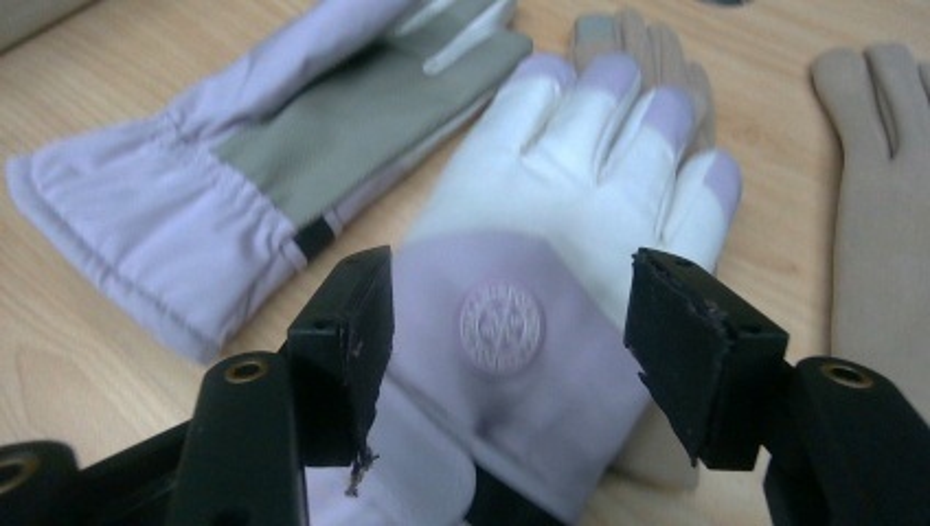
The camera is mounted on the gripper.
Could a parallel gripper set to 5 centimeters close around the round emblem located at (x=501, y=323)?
yes
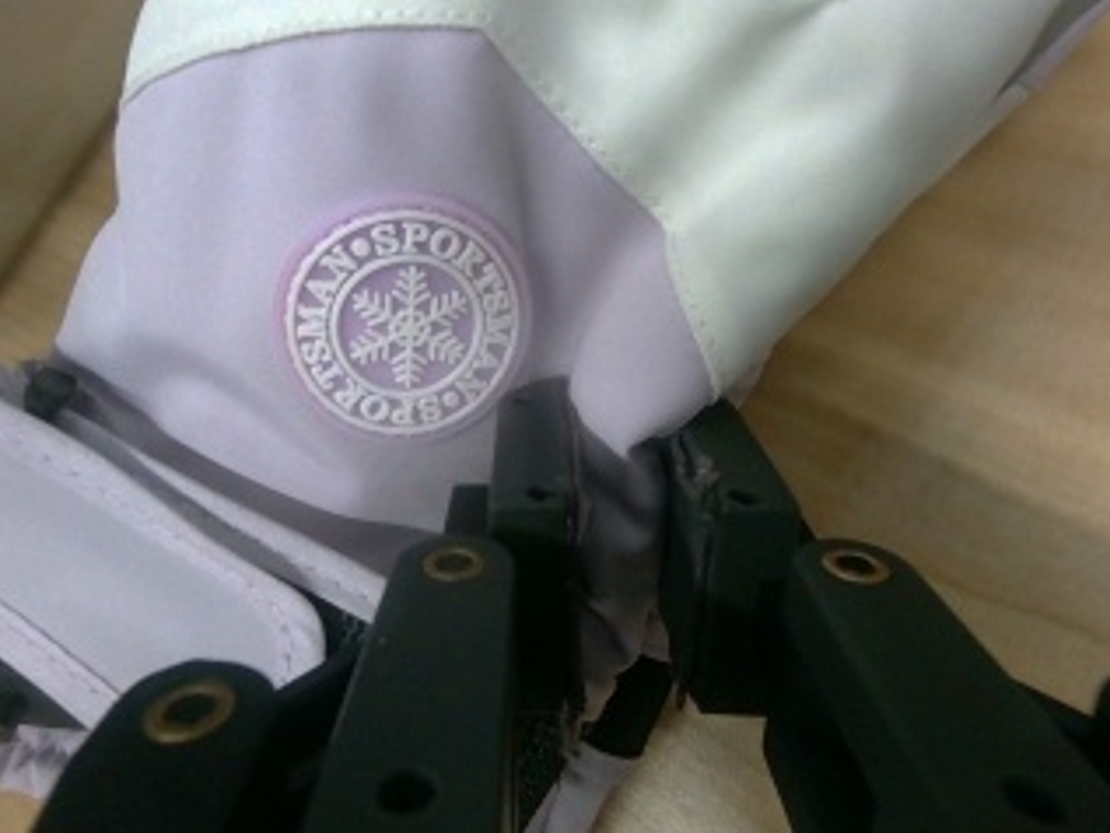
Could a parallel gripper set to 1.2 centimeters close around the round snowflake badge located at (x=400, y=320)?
no
